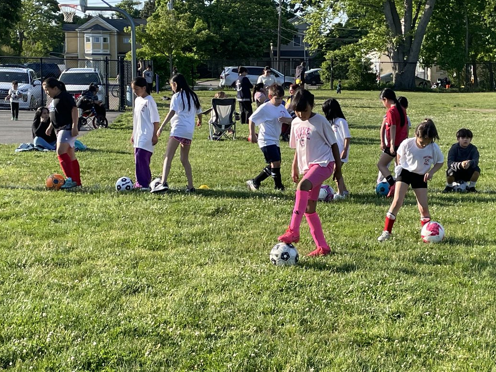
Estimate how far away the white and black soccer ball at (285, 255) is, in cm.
578.5
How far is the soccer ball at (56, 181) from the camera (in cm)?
924.2
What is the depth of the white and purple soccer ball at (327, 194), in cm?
892.2
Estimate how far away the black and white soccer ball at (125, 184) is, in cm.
929.7
